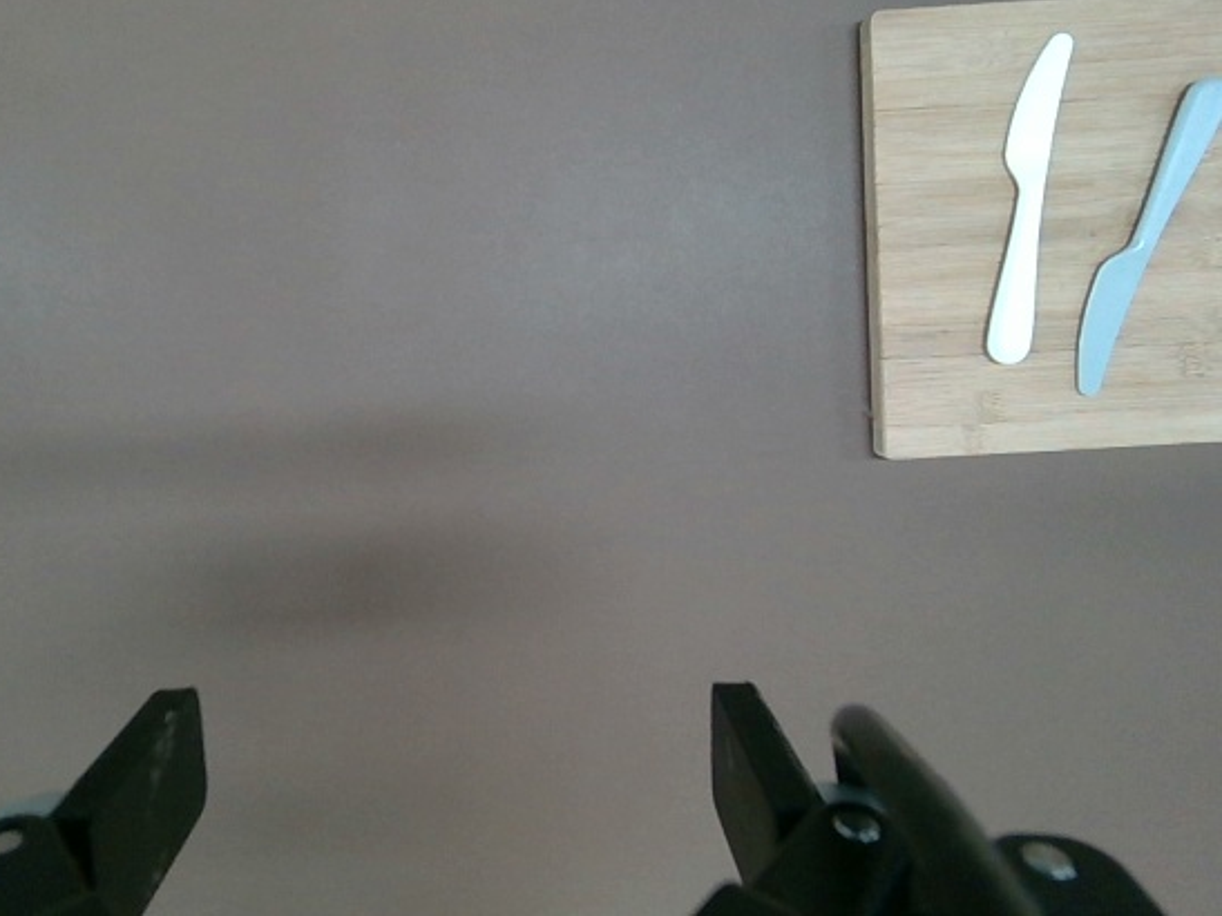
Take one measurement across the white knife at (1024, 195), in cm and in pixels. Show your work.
Real span: about 16.7 cm
Opposite edges: (1001, 363), (1046, 44)
Span in the image = sqrt((1046 - 1001)^2 + (363 - 44)^2) = 322 px
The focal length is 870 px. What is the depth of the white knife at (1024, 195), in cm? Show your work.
Distance from the camera = focal length * real span / span in the image = 870 * 16.7 / 322 = 45.1 cm
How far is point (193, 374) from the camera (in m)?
0.482
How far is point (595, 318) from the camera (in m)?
0.476
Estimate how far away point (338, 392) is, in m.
0.481
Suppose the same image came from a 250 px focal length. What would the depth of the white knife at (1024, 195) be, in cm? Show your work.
Distance from the camera = focal length * real span / span in the image = 250 * 16.7 / 322 = 13.0 cm
